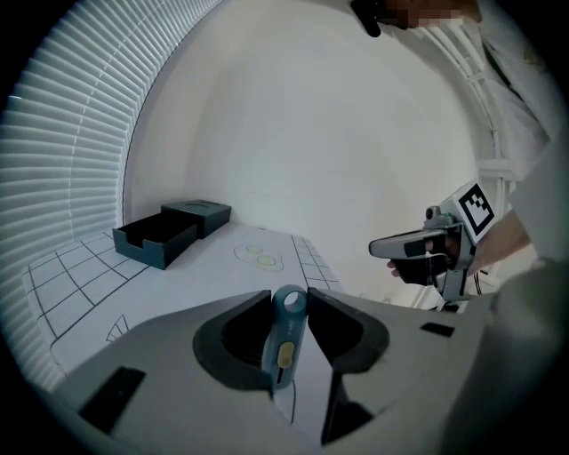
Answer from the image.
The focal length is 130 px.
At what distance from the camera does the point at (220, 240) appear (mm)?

approx. 353 millimetres

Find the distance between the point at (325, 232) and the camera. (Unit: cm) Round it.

approx. 61 centimetres

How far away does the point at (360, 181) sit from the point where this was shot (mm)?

approx. 574 millimetres

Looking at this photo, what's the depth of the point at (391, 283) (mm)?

approx. 740 millimetres

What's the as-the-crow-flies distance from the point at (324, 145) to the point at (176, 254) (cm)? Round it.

approx. 64 centimetres

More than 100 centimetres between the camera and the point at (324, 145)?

no

